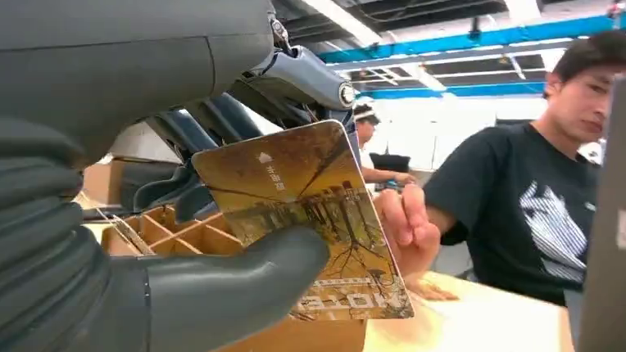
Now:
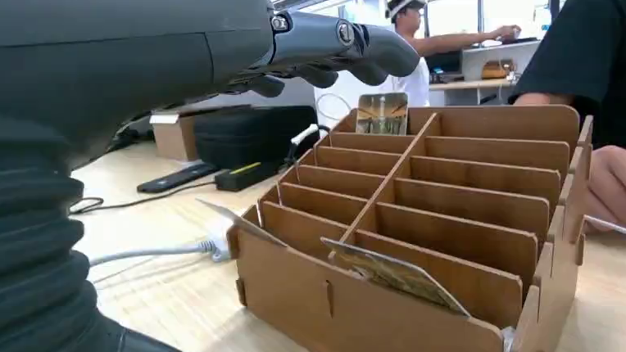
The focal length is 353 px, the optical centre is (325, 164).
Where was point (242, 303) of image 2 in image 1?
hidden
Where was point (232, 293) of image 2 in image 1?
hidden
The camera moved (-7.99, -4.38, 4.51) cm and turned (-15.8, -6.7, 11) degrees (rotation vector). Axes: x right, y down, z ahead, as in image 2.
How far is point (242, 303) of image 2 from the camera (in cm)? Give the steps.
In image 1: hidden, so can't triangulate
Depth ≈ 26.3 cm
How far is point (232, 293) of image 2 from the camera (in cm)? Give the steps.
In image 1: hidden, so can't triangulate
Depth ≈ 28.6 cm
